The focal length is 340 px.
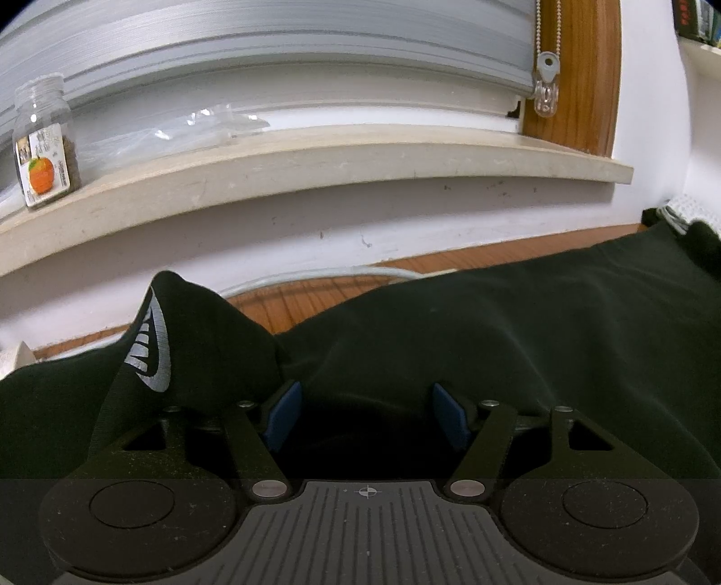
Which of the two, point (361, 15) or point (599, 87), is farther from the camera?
point (599, 87)

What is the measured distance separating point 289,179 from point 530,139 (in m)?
0.324

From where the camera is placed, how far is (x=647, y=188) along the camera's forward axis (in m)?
0.457

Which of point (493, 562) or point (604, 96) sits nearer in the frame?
point (493, 562)

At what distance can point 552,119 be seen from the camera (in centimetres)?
34.2

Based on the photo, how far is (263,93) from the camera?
0.246 meters

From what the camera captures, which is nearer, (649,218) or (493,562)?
(493,562)

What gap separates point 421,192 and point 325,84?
13.9 centimetres

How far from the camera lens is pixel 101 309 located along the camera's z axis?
0.649 feet

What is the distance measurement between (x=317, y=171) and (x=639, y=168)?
0.574 metres

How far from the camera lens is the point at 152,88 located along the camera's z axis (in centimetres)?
19.0

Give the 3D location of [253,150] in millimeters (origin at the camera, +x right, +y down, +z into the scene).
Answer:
(-66, -88, 175)

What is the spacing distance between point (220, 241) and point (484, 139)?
0.234m

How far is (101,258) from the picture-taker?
184 mm

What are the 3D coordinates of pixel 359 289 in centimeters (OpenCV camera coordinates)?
(-0.7, -1.0, 25.2)

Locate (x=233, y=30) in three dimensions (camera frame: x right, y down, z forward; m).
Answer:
(-0.108, -0.218, 0.188)

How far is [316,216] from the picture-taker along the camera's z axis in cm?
24.9

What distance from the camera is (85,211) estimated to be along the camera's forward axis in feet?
0.441

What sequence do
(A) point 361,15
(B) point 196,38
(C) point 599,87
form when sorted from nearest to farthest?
(B) point 196,38, (A) point 361,15, (C) point 599,87

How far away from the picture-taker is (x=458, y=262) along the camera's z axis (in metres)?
0.304

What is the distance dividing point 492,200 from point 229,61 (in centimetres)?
27.5

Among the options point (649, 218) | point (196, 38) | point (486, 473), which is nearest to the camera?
point (486, 473)

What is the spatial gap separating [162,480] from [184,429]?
0.024m
